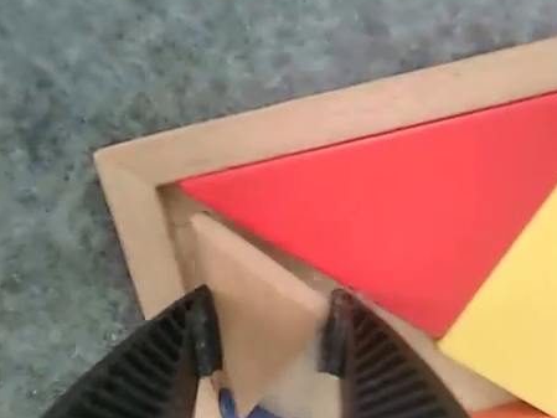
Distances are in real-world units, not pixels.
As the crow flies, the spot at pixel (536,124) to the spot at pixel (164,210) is 8.1 cm.
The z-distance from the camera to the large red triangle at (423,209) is 12.0 cm.
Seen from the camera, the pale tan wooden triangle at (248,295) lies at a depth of 11.9 cm.
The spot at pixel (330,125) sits 11.7 cm from the camera.
